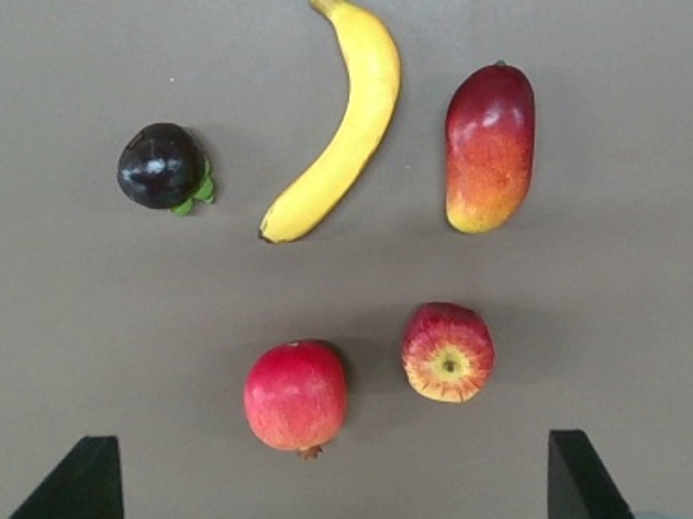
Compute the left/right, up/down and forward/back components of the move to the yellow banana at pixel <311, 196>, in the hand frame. 4.4 cm left / 1.6 cm up / 36.0 cm forward
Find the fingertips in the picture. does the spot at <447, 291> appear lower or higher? Higher
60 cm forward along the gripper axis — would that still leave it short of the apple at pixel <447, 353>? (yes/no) No
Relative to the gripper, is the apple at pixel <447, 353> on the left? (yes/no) No
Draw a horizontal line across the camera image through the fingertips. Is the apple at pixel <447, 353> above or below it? Above
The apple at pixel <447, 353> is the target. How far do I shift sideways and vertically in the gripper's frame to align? 5.4 cm right / 9.4 cm down
